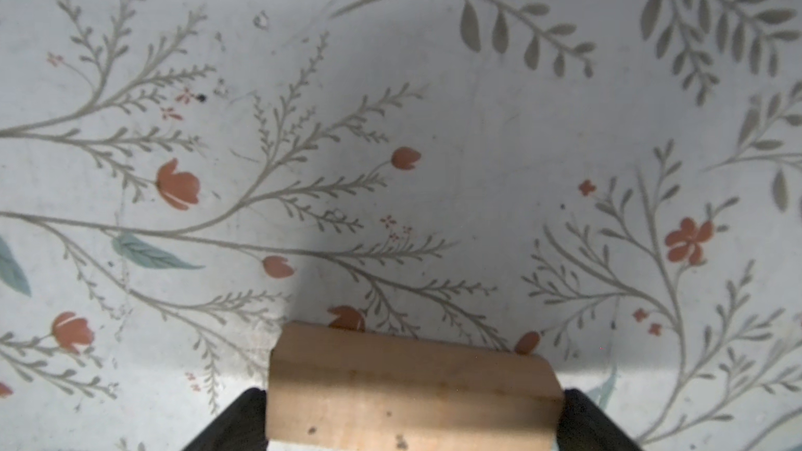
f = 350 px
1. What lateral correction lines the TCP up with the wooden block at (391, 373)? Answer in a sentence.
It's 5 millimeters left.
